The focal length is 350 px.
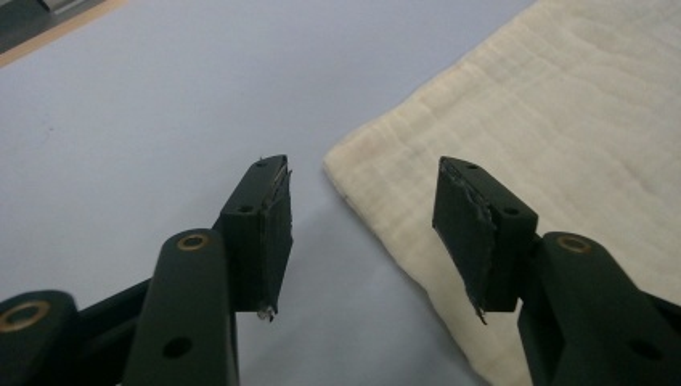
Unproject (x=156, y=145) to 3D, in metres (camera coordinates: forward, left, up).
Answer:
(0.150, 0.079, 0.020)

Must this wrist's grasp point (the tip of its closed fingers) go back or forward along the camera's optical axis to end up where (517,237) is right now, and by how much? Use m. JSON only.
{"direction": "back", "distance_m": 0.041}

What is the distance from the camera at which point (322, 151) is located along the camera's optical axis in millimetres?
143

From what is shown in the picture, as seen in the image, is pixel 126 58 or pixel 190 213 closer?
pixel 190 213

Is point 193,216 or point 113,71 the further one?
point 113,71

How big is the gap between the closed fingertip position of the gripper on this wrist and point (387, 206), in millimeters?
21

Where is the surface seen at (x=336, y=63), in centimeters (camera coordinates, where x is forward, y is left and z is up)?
(16.0, 0.1, 5.9)

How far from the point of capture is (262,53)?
0.165 metres

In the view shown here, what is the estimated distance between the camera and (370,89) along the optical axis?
0.503 feet

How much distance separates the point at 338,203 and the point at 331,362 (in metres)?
0.055

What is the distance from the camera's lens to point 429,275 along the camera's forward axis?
122 mm

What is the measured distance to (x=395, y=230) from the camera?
0.423ft

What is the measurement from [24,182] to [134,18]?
97 mm

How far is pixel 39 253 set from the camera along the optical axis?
133 mm

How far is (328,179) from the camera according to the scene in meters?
0.138

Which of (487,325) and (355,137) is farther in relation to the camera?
(355,137)

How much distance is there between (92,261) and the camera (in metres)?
0.131

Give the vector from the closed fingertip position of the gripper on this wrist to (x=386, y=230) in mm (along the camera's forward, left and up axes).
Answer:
(17, -7, -8)

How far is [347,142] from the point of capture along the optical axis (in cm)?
14.4

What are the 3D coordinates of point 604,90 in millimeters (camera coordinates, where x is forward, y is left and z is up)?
(147, -114, 43)

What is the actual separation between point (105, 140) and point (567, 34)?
8.52 inches

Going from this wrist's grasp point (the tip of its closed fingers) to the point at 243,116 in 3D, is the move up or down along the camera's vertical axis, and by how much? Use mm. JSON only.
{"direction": "up", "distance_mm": 40}

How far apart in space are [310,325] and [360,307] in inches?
0.70

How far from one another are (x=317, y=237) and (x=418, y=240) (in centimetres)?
3.7

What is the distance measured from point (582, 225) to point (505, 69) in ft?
0.243
